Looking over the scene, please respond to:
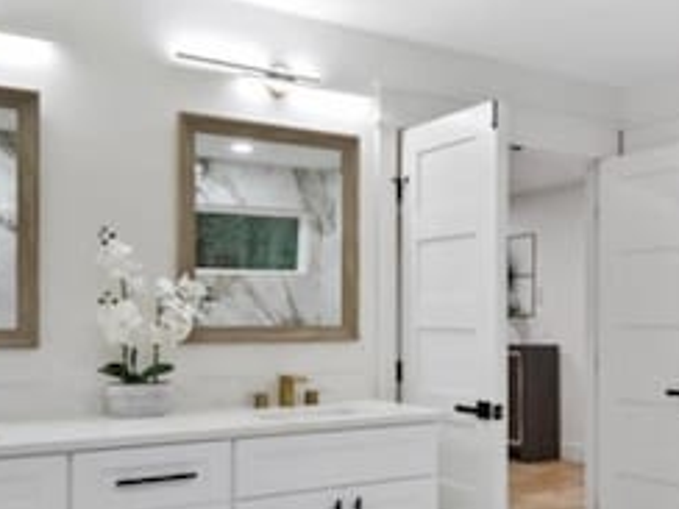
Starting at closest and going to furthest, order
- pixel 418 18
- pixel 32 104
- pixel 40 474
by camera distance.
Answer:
1. pixel 40 474
2. pixel 32 104
3. pixel 418 18

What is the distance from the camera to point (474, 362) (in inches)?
127

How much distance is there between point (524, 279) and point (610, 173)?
3.73 metres

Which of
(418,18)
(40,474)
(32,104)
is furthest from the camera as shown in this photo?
(418,18)

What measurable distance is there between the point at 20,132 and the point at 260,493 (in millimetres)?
1489

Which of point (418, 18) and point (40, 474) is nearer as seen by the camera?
point (40, 474)

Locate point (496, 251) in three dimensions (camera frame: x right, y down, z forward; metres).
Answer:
(0.62, 0.00, 3.15)

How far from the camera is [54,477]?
7.89ft

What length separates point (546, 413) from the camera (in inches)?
286

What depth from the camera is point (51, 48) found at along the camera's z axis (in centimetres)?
309

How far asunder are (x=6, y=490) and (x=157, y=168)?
4.42 feet

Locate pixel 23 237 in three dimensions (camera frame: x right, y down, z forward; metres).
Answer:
(-1.07, -0.04, 2.94)

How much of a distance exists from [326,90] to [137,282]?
119cm

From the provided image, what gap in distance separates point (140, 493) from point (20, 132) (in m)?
1.33

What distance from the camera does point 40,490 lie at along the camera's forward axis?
2380 millimetres

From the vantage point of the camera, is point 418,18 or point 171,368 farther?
point 418,18

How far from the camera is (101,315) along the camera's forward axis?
2965 mm

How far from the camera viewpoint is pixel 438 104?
3.90 m

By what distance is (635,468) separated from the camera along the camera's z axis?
4.05 metres

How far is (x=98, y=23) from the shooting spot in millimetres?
3172

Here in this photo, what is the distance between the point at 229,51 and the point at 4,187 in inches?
40.3

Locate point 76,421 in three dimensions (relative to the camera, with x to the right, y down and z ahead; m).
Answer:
(-0.90, 0.59, 2.89)
